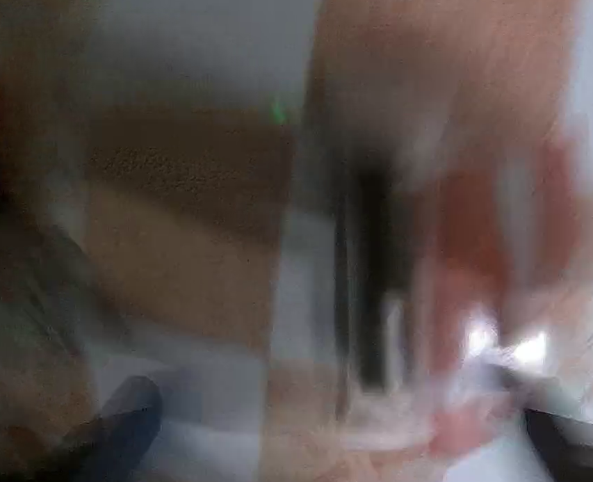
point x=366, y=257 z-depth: 10.2cm.
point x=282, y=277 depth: 10.8cm.
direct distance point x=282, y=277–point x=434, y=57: 6.5cm.
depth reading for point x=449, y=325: 10.3cm.
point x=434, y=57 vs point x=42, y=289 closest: Point x=434, y=57.
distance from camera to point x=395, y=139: 9.3cm.
